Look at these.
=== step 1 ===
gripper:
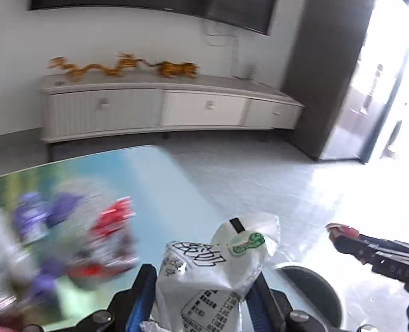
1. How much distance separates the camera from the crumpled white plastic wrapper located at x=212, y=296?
The crumpled white plastic wrapper located at x=212, y=296 sits about 0.10 m away.
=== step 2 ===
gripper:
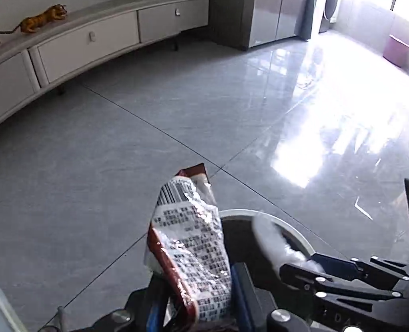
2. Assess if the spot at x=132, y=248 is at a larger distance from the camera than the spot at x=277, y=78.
no
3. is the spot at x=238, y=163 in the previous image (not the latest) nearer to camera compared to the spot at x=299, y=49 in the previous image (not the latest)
yes
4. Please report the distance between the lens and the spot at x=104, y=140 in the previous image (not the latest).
Approximately 1.39 m.
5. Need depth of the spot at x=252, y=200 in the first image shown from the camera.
1.22 m.
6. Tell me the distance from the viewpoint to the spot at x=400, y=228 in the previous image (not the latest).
The camera is 1.38 m from the spot at x=400, y=228 in the previous image (not the latest).
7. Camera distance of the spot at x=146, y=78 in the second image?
Roughly 1.23 m.
